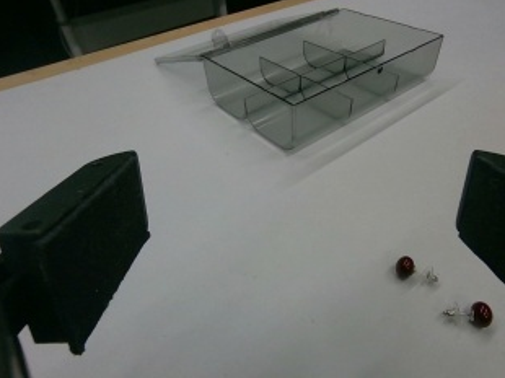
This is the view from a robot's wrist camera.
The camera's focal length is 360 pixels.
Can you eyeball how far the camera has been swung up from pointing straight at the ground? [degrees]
about 48 degrees

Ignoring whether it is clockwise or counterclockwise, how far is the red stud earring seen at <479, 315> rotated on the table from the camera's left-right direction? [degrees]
about 35 degrees

